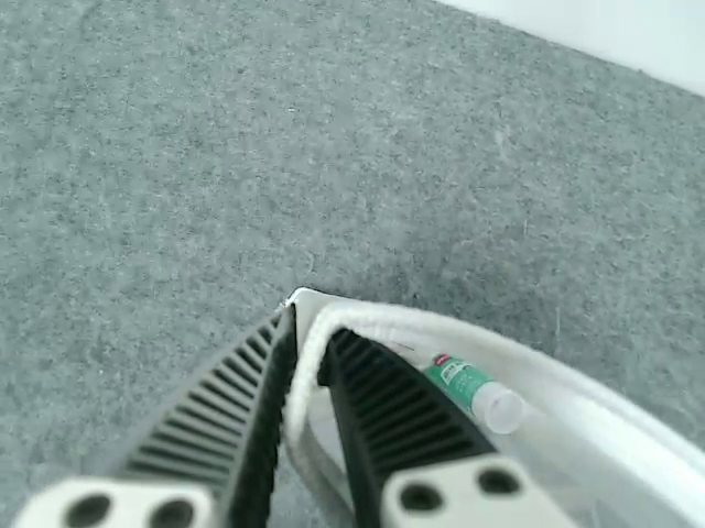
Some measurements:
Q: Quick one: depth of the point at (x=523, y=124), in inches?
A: 14.3
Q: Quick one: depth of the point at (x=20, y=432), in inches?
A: 10.2
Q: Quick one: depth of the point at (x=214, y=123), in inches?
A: 13.0
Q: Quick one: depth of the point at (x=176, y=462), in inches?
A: 3.2
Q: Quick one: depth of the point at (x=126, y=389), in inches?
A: 10.7
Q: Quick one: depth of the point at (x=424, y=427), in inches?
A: 3.5
